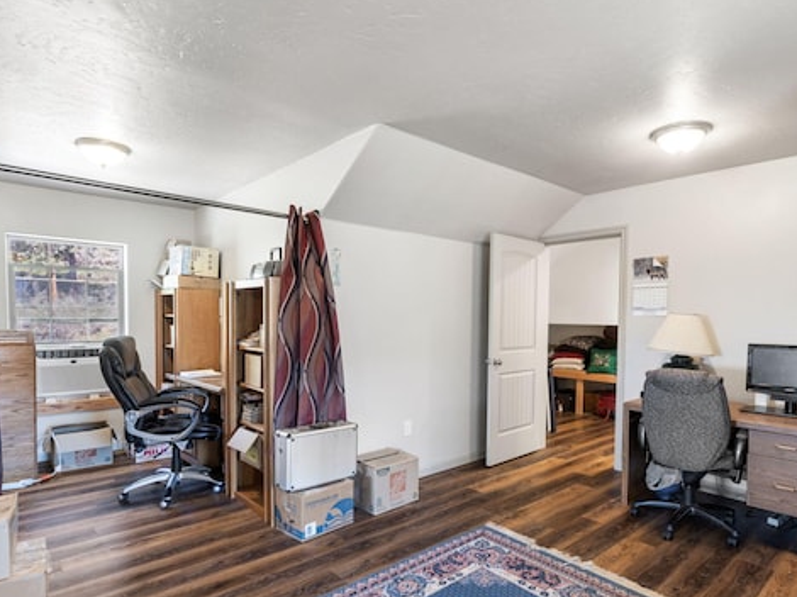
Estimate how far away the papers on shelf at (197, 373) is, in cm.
424.6
